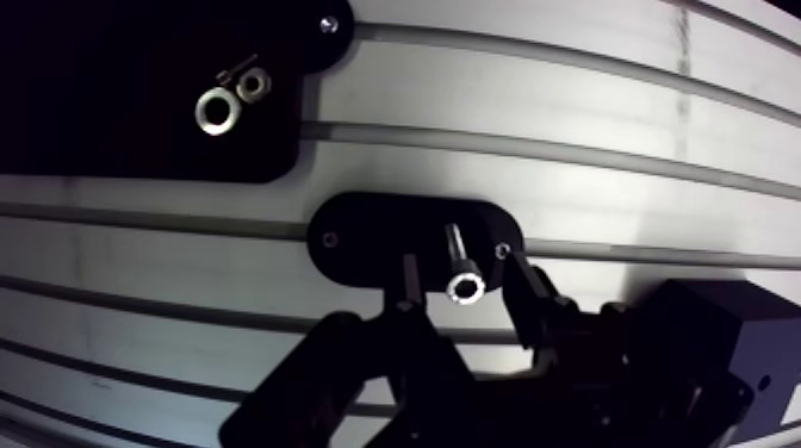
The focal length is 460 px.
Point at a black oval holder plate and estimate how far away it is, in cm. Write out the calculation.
Location: (371, 228)
Edges: (307, 236), (523, 249)
Size in the image = √((523 - 307)² + (249 - 236)²) = 216 px
Real size ≈ 10.3 cm
Depth = focal length · real size / size in the image = 460 · 10.3 / 216 = 21.9 cm
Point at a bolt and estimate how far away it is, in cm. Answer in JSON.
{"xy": [329, 24], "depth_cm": 19.2}
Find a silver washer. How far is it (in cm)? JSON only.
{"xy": [218, 93], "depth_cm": 20.1}
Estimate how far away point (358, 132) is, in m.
0.22
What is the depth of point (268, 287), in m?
0.23
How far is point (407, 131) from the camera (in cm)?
22.1
